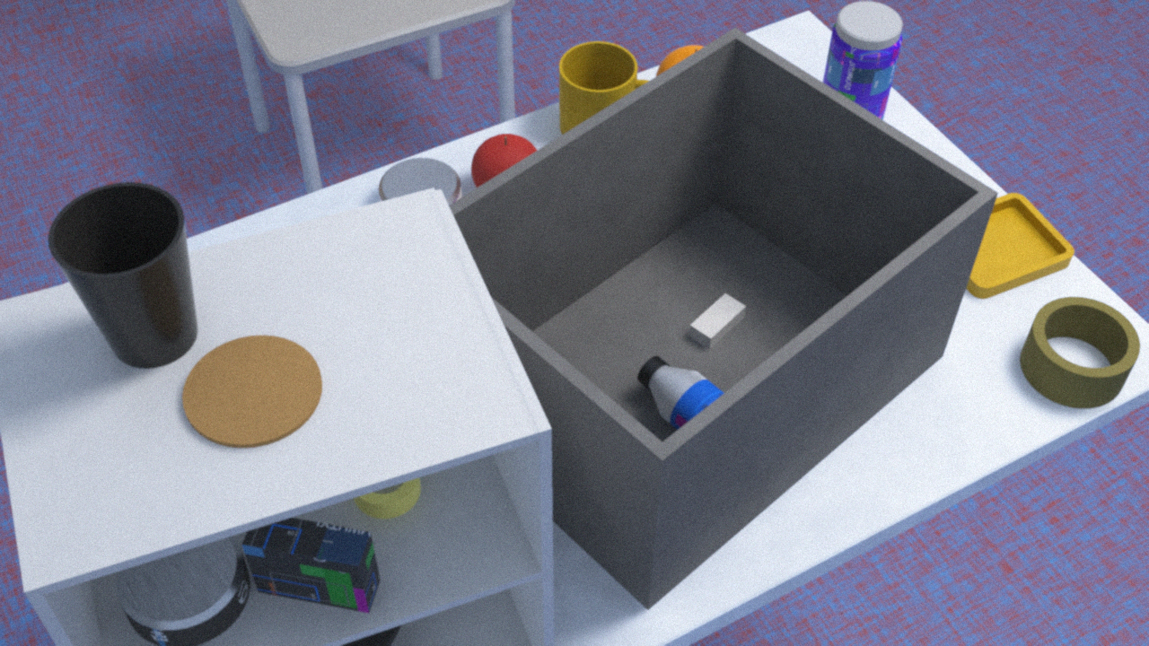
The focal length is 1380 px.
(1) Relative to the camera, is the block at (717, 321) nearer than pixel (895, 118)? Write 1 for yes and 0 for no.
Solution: 1
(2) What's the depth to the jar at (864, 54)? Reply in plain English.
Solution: Estimated at 1.43 m.
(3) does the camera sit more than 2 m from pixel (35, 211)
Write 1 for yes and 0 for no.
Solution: 1
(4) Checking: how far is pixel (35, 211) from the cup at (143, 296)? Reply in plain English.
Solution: I get 2.01 m.
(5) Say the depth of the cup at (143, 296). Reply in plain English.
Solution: I'd estimate 0.81 m.
